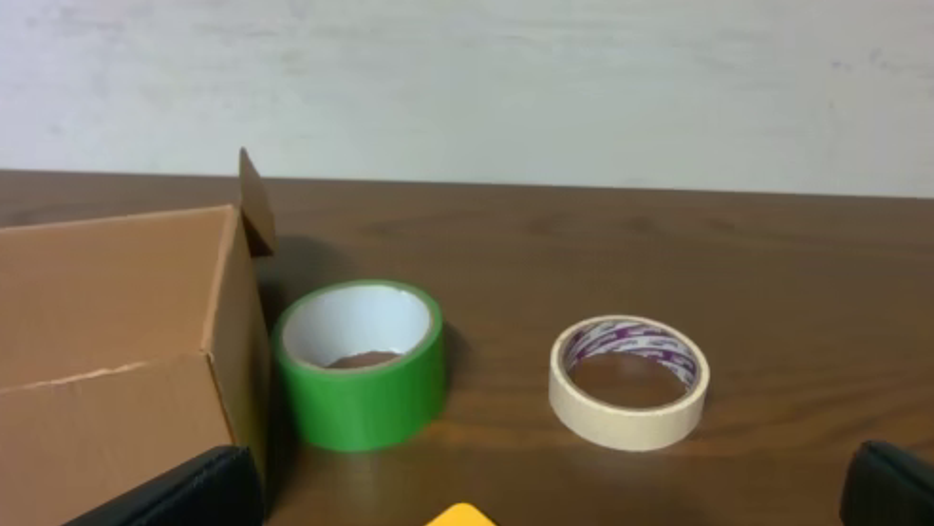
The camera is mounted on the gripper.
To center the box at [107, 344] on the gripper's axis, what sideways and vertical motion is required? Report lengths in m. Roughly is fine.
left by 0.25, down by 0.11
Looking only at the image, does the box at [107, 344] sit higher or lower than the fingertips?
higher
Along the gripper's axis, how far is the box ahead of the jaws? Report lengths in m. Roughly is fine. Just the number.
0.22
